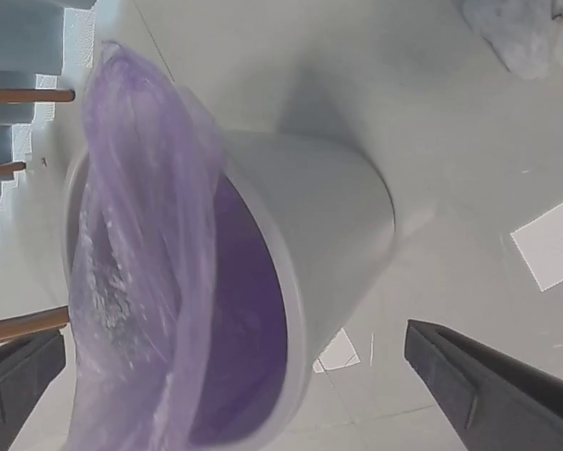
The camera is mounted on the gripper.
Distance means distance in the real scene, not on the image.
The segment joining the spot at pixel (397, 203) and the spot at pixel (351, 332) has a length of 0.143 m.
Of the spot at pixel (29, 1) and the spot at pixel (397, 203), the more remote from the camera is the spot at pixel (29, 1).
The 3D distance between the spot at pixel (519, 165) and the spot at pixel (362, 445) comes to 0.338 m.
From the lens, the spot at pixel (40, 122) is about 0.736 m away.
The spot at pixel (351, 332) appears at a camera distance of 0.395 m.
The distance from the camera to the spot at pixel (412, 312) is 0.359 m.
